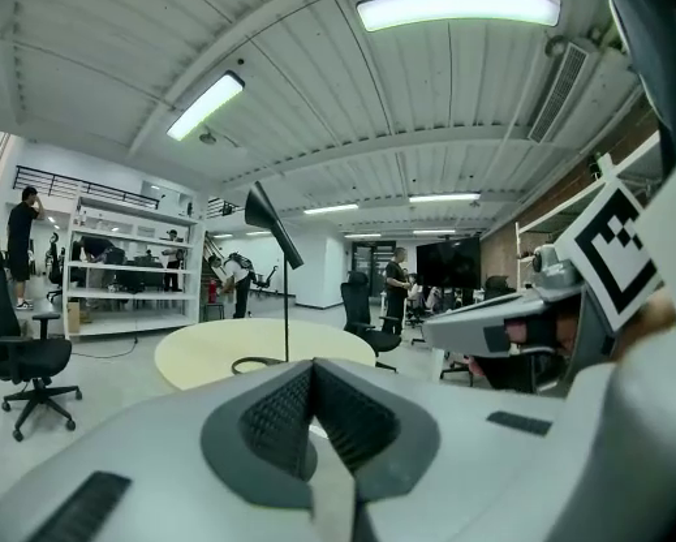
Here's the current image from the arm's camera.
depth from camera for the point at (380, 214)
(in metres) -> 5.167 m
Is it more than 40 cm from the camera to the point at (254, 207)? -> yes
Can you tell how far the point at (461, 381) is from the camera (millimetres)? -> 2029 mm
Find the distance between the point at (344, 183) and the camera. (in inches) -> 145.8 in
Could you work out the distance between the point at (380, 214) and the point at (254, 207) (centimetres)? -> 497.8 cm
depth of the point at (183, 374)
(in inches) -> 18.9 in
